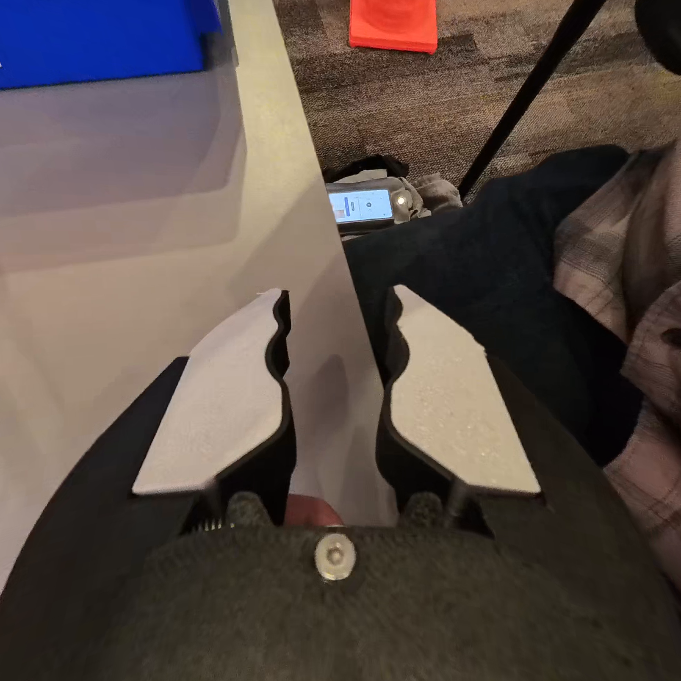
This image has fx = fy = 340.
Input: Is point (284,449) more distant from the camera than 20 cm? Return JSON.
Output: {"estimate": false}
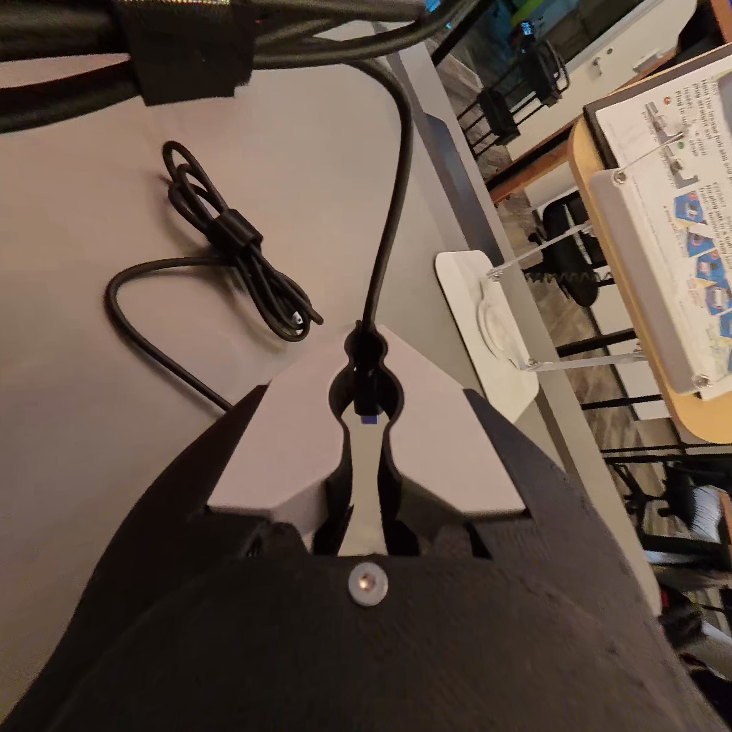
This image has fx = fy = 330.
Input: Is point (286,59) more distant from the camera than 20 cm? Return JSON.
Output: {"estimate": false}
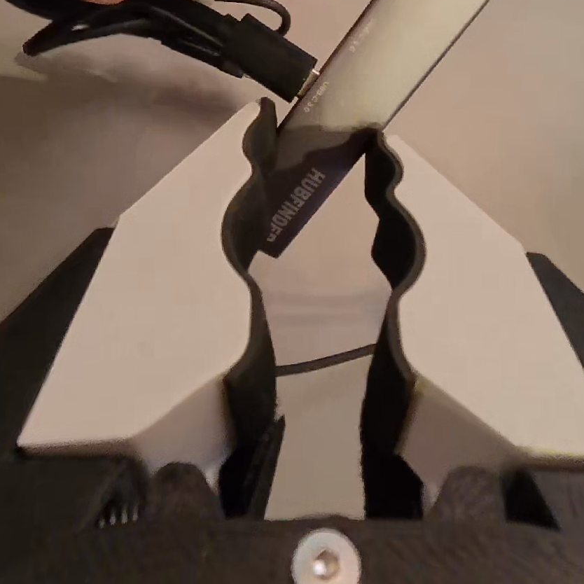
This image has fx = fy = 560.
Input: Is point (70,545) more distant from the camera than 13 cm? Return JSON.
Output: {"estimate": false}
